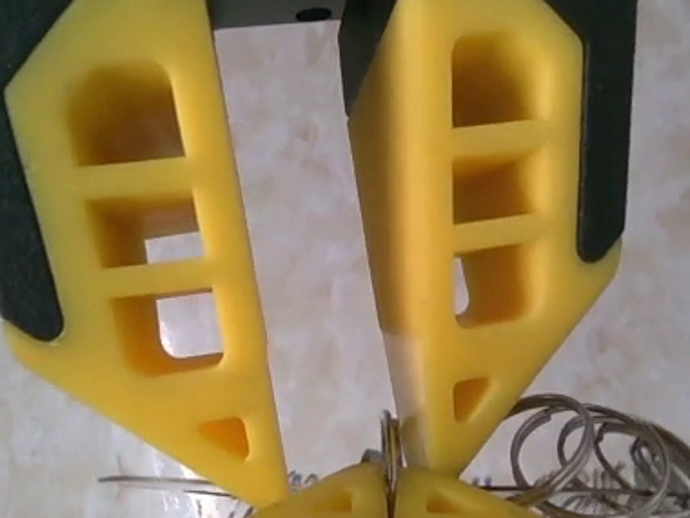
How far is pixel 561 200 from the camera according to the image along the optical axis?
0.08 meters

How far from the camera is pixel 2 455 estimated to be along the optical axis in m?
0.46

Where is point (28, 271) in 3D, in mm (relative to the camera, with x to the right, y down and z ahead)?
(-33, 1, 77)

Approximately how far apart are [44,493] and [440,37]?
45.1 cm

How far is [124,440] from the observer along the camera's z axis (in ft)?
1.46

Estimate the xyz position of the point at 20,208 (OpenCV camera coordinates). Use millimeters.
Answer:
(-33, -5, 75)

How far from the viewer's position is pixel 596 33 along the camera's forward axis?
79 millimetres

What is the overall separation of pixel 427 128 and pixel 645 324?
35.0cm

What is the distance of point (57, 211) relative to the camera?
7.5cm

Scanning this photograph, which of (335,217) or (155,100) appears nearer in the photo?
(155,100)

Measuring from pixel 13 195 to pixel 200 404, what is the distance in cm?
3.0

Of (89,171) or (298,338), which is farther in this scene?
(298,338)

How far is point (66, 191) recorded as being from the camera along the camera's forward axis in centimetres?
7.5

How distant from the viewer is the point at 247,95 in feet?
1.62

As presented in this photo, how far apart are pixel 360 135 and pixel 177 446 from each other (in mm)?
57

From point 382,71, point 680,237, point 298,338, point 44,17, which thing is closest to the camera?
point 44,17

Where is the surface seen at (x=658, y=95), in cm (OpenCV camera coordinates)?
(19.2, -10.0, 42.1)

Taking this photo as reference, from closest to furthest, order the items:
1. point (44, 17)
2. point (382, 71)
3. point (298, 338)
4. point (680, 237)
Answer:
point (44, 17)
point (382, 71)
point (680, 237)
point (298, 338)

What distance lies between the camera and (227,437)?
0.09 meters

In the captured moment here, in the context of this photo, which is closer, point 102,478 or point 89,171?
point 89,171

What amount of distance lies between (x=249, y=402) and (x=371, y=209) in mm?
40

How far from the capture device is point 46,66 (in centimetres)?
7.2

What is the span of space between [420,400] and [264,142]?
407 millimetres
